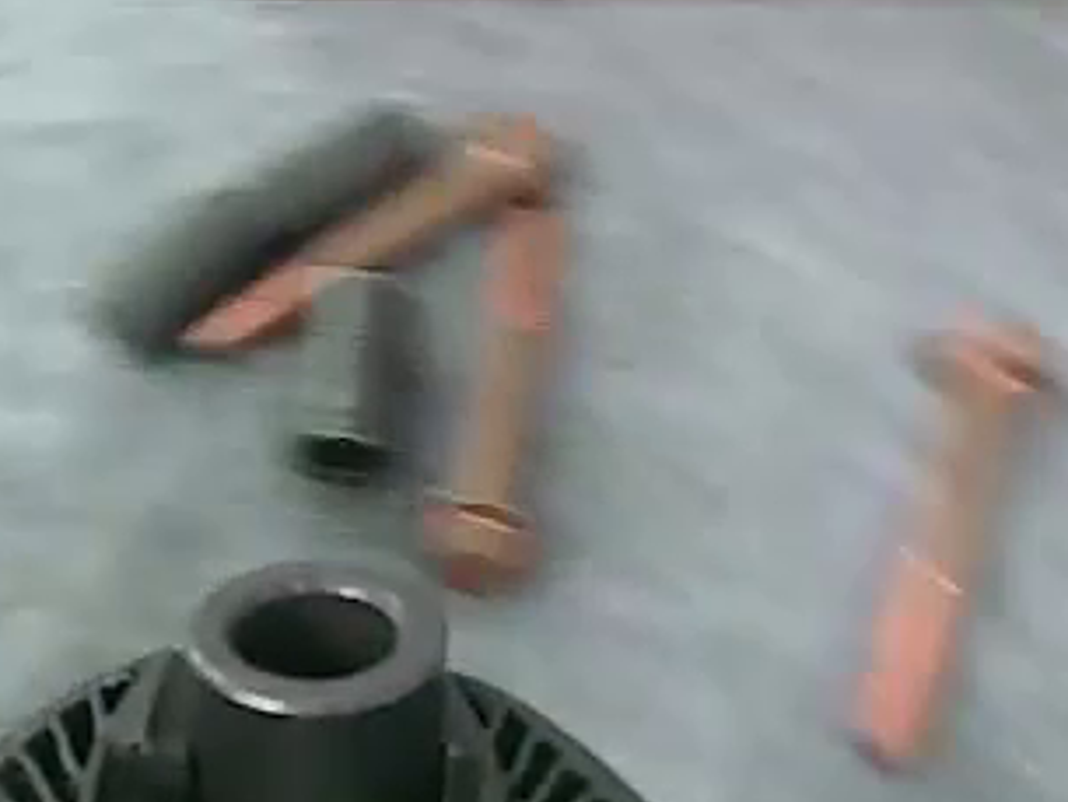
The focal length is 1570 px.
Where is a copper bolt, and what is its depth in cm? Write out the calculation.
Position in the image: (502, 166)
Edges: (185, 333), (546, 140)
Span in pixels = sqrt((546 - 185)^2 + (333 - 140)^2) = 409 px
Real span ≈ 7.4 cm
Depth = focal length * real span / span in pixels = 1570 * 7.4 / 409 = 28.4 cm
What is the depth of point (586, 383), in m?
0.277
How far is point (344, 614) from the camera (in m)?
0.128
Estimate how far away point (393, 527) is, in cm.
26.8
